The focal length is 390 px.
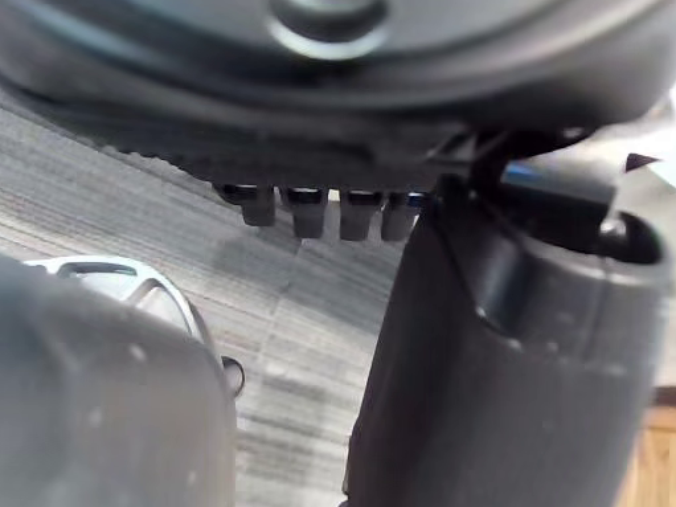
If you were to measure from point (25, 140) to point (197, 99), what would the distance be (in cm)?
68.8

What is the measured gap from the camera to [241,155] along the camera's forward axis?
0.221ft

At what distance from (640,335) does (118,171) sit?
682mm

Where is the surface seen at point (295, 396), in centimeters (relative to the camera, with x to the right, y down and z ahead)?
(-7.0, 23.8, 65.2)

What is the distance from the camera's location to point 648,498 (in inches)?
25.97

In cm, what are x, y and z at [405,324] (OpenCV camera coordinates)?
(1.1, 1.1, 6.2)

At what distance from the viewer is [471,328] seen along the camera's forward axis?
51 mm

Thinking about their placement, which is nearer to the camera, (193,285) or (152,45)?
(152,45)

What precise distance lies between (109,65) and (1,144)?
69.2 centimetres

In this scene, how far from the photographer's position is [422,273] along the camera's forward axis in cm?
6.1

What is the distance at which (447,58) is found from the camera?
0.154 feet

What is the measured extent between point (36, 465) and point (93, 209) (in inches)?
22.28

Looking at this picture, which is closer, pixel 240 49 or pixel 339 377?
pixel 240 49

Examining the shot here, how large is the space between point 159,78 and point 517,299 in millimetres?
54

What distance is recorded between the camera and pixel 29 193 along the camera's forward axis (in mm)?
569

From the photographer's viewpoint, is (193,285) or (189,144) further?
(193,285)

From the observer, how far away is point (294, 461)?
2.090ft

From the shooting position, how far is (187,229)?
0.625 metres

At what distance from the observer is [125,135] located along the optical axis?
0.210 ft

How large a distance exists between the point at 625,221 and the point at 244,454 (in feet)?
2.174

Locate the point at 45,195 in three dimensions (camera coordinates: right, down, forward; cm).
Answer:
(-41.7, -8.3, 57.4)
